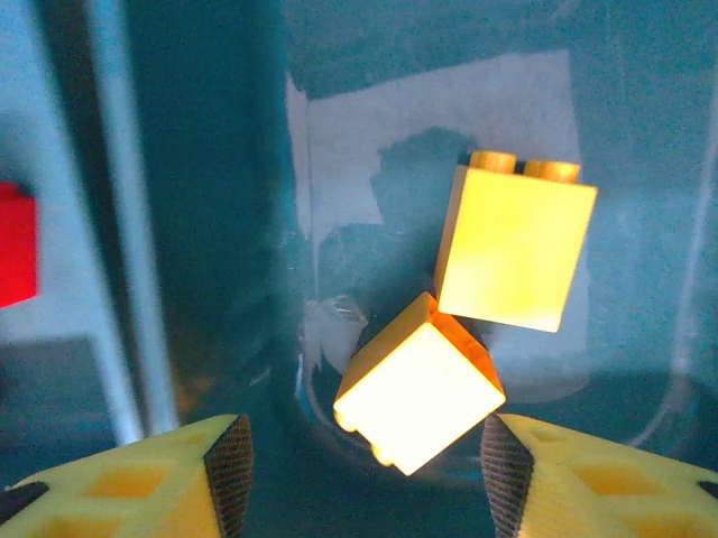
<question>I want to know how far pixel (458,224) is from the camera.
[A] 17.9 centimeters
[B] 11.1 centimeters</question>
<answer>[B] 11.1 centimeters</answer>
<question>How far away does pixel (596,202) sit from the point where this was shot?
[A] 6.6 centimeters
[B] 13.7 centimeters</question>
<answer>[B] 13.7 centimeters</answer>
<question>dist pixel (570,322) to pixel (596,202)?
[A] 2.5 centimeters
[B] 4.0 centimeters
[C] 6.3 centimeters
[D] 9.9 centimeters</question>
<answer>[B] 4.0 centimeters</answer>
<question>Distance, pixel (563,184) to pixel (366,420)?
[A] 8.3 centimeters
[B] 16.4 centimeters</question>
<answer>[A] 8.3 centimeters</answer>
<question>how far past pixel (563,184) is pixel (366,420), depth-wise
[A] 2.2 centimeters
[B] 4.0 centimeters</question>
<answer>[A] 2.2 centimeters</answer>
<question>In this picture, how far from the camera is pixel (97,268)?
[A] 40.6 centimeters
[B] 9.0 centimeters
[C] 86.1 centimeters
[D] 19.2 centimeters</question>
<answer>[B] 9.0 centimeters</answer>
